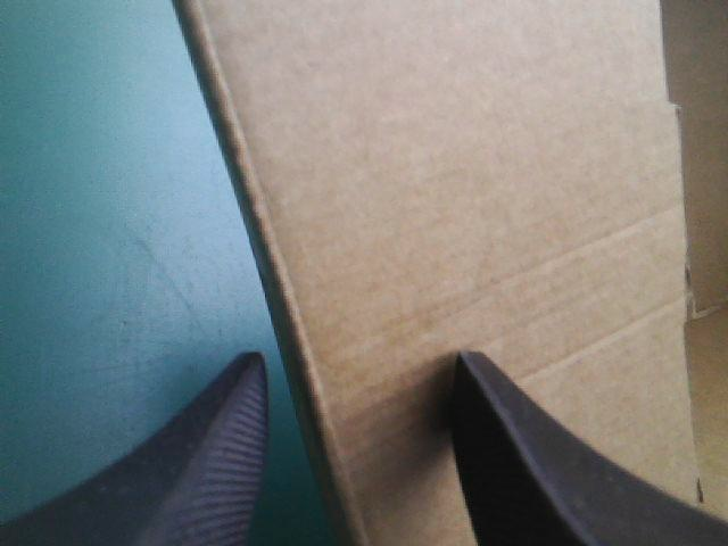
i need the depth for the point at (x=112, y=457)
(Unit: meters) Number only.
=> 0.279
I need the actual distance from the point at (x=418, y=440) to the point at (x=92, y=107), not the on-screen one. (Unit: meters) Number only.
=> 0.320
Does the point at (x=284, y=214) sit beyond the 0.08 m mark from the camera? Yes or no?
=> Yes
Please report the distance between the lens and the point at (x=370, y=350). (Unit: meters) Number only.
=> 0.112
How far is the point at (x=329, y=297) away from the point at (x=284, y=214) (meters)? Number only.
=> 0.018
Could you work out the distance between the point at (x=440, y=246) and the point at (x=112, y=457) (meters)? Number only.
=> 0.238
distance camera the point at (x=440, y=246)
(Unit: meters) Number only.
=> 0.117
